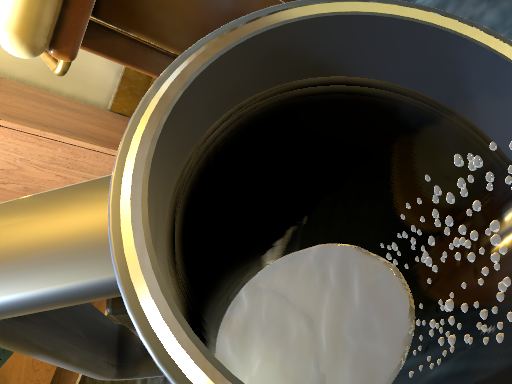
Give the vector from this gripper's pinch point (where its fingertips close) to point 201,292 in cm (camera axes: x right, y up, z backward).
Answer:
(-2.0, -0.8, -1.4)

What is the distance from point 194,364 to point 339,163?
0.110 metres

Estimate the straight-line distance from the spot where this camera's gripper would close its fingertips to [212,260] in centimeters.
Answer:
2.4

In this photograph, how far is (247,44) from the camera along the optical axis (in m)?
0.104

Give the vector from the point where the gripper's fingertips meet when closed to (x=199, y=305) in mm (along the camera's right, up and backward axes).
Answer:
(-21, -13, -12)

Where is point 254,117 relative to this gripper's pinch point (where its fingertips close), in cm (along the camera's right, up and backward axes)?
(0.1, 5.4, 4.2)

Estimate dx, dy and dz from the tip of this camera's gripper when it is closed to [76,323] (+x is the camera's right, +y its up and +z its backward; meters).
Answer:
(-0.061, -0.013, 0.012)

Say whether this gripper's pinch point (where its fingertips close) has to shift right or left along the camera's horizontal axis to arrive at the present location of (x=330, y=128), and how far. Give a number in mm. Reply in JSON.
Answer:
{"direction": "right", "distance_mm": 26}

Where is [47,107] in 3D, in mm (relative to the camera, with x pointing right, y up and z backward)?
(-793, 322, -1748)

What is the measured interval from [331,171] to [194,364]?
0.113 meters

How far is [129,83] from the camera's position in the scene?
2.112 metres

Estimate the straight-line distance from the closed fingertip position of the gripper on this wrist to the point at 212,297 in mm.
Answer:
57

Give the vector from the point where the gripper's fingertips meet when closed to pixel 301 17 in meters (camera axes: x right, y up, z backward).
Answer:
(0.012, 0.073, 0.067)

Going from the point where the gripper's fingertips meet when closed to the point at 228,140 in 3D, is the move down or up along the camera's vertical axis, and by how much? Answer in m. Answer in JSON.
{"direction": "up", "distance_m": 0.048}

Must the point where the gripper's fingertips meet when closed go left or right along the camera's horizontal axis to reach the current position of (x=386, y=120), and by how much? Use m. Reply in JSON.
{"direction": "right", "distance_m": 0.041}

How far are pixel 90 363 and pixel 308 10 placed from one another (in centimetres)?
14.6

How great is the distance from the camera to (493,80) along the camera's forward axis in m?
0.107

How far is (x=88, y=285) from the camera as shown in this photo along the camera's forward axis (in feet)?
0.286

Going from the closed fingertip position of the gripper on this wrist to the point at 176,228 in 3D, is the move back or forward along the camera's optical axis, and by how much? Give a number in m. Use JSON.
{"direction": "back", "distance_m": 0.053}

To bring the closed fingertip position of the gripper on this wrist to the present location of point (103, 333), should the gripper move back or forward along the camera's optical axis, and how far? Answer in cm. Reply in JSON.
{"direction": "forward", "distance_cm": 1.9}
